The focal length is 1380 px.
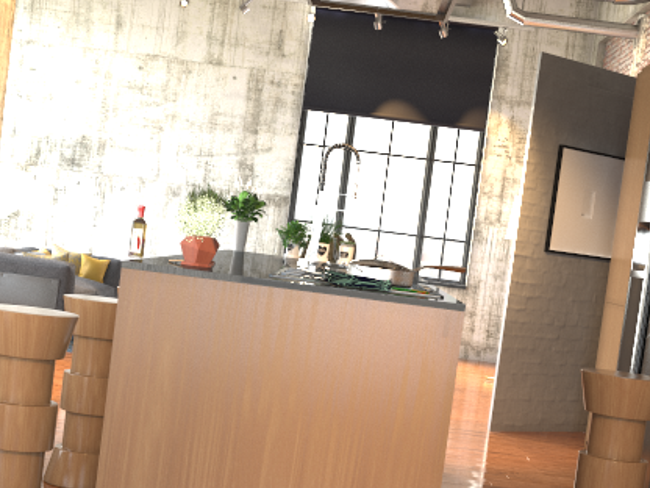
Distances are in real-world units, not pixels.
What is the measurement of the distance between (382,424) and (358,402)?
0.12 metres

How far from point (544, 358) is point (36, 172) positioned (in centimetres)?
934

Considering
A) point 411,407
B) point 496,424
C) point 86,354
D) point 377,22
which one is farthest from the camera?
point 377,22

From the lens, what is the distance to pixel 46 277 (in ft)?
45.2

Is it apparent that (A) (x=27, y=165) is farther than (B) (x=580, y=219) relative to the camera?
Yes

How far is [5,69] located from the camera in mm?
9063

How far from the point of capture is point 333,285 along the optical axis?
518 cm

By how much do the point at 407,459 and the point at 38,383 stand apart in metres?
1.72

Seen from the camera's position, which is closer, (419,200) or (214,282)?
(214,282)

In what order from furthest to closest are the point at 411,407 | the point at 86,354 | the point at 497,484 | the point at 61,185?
the point at 61,185, the point at 497,484, the point at 86,354, the point at 411,407

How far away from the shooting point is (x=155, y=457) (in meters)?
4.99

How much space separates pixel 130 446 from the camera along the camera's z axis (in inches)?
196

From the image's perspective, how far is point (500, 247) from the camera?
1873 centimetres

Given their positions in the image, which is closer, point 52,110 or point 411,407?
point 411,407

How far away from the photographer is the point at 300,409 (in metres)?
4.98

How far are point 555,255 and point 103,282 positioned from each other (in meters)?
6.44

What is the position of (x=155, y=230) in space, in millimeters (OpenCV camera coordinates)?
(-2303, -175, 18812)

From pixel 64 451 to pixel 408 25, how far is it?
1258 cm

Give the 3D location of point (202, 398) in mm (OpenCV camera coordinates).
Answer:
(-445, 558, 4984)

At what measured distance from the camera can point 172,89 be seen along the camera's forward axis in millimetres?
18806

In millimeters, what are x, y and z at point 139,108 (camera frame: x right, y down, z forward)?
(-2503, -1816, 18809)

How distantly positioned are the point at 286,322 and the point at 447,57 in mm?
14117

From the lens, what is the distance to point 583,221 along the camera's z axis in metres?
11.9
